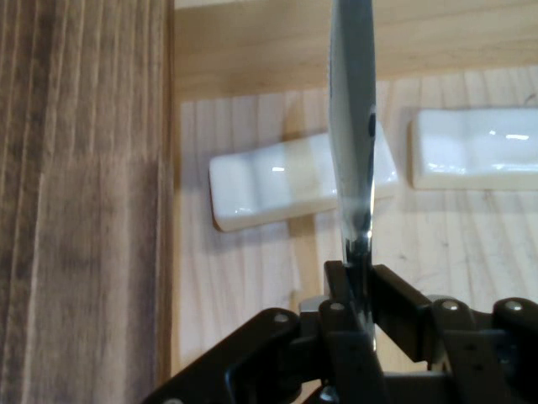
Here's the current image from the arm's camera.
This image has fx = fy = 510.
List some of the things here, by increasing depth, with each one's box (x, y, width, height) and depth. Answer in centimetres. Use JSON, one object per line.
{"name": "white ceramic chopstick rest", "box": [412, 108, 126, 82], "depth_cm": 28.1}
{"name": "light wooden tray", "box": [171, 0, 367, 372], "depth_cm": 28.3}
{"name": "white ceramic chopstick rest", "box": [209, 124, 189, 107], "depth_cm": 28.8}

